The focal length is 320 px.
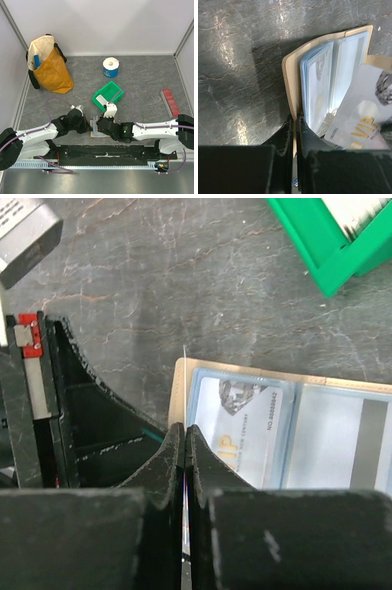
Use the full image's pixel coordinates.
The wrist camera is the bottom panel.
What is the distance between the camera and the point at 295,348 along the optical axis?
0.217 m

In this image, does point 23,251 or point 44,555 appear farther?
point 23,251

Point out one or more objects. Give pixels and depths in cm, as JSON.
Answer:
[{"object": "card holder", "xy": [298, 442], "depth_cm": 20.8}]

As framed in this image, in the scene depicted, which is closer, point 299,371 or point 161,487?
point 161,487

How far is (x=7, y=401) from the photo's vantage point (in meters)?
0.142

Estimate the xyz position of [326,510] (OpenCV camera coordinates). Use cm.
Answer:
(1.4, 1.2, 3.3)

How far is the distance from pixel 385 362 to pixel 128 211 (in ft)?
0.794

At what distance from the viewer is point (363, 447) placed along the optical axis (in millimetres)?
196

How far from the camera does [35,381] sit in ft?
0.488

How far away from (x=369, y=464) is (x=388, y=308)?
96 millimetres

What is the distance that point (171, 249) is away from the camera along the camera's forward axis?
261 mm

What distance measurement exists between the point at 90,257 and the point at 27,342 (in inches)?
7.25

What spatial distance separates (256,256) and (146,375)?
0.406 feet

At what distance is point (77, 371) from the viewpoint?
17.0cm

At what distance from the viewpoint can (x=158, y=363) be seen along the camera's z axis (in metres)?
0.260

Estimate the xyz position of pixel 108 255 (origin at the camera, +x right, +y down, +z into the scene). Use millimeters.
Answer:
(-80, -126, 288)

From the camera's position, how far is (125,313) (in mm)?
276
